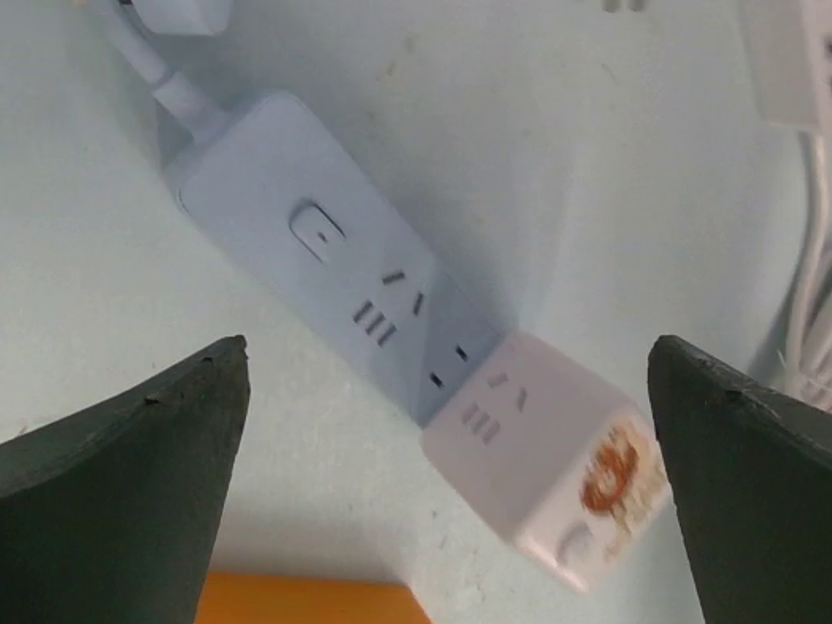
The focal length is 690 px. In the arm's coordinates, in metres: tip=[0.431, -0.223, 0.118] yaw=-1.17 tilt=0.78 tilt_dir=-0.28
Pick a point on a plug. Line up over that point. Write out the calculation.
Plug: at (540, 442)
Going straight down, the gripper lands at: (330, 276)
Error right in the image ≈ 0.047 m
Error up in the image ≈ -0.049 m
Image right, in the arm's axes = (cos(yaw), sin(yaw)) = (cos(-1.17), sin(-1.17)) = (0.390, -0.921)
Image up, in the arm's axes = (-sin(yaw), cos(yaw)) = (0.921, 0.390)
Move = error right × image right + error up × image up = 0.047 × (0.390, -0.921) + (-0.049) × (0.921, 0.390) = (-0.027, -0.062) m
New position = tip + move = (0.431, -0.223) + (-0.027, -0.062) = (0.404, -0.285) m
Distance to move = √((-0.027)² + (-0.062)²) = 0.068 m
Lined up to begin with (within 0.02 m)? 0.068 ≥ 0.02, so no
